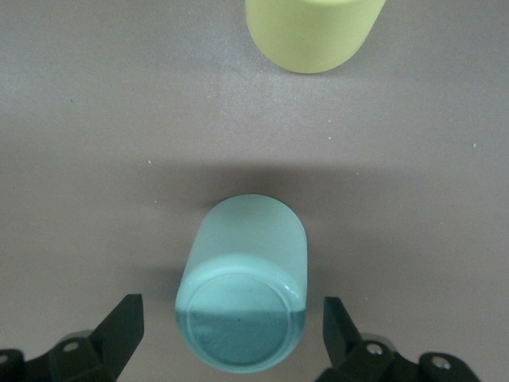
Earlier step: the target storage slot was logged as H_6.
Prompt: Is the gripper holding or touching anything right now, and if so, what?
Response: The gripper doesn't appear to be holding or touching anything.

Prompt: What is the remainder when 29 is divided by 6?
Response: The remainder is 5.

Prompt: What's the move from fingertips to the yellow cup at pixel (313, 32), per gripper axis? Round it.
Response: 4cm to the right, then 13cm up, then 2cm back

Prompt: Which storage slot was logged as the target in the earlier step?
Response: H_6

Prompt: The gripper should point straight at the point at pixel (246, 270). How far must it move in each in-plane direction? Round it.
Response: 1cm to the right, then 3cm up

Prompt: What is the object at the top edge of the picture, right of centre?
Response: A yellow-green cup

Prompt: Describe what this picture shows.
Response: Two black gripper fingers are open on either side of a light blue cup on a plain grey surface, with a yellow-green cup partly in view beyond it.

